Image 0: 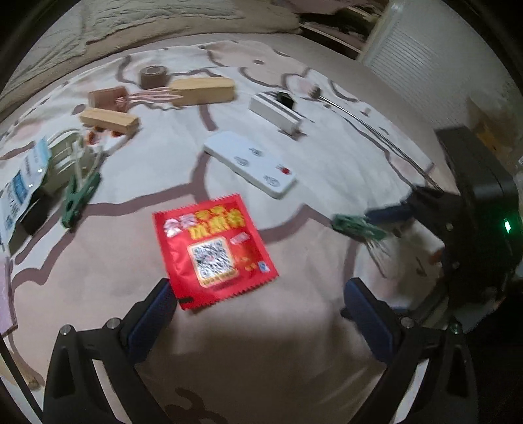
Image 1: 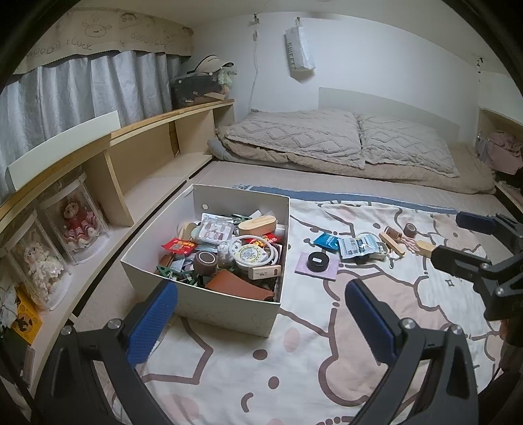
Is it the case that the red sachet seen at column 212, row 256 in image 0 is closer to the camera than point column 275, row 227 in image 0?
yep

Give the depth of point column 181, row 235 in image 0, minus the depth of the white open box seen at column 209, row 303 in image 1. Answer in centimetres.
-15.2 centimeters

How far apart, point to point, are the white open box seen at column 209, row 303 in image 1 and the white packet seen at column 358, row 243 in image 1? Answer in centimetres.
36.6 centimeters

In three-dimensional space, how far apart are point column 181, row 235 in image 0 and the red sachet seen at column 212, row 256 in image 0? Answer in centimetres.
2.3 centimeters

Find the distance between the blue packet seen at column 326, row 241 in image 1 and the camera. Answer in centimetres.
48.5 centimeters

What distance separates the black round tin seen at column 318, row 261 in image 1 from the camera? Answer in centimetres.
42.5 centimeters

